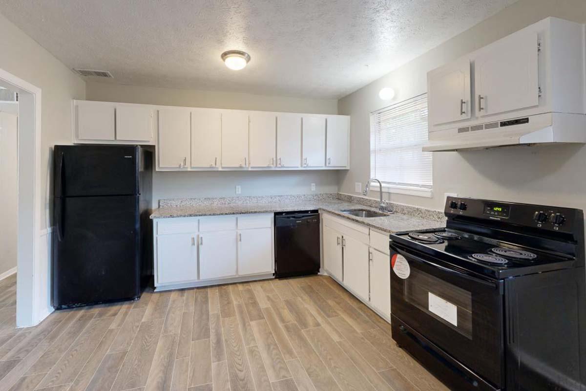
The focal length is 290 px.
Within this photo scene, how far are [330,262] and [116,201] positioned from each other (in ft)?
7.87

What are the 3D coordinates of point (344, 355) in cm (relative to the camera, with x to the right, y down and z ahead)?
(37, 115, 210)

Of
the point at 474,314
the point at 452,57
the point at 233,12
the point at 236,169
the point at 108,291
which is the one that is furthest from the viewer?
the point at 236,169

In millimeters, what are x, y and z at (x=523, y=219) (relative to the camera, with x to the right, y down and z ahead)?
(1382, 142, 1756)

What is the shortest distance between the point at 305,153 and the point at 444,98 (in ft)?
6.93

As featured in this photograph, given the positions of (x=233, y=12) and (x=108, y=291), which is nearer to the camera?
(x=233, y=12)

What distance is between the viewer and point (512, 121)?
1.65m

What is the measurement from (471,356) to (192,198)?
3.35 m

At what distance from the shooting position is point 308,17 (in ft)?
6.93

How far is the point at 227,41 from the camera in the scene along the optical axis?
2486 millimetres

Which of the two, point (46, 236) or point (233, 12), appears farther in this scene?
point (46, 236)

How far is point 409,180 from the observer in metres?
3.07

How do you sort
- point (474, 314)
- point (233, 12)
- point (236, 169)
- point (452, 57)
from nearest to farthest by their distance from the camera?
point (474, 314)
point (233, 12)
point (452, 57)
point (236, 169)

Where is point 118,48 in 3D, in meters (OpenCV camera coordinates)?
(-1.56, -1.31, 2.61)

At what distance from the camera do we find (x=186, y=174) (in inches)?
152

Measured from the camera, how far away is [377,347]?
2.19 metres

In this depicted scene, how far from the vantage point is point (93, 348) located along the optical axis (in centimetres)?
219

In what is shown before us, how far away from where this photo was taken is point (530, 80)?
155cm

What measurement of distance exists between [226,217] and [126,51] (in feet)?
6.17

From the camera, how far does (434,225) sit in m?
2.50

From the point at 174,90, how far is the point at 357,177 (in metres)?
2.68

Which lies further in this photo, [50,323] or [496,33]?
[50,323]

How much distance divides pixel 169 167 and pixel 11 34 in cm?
169
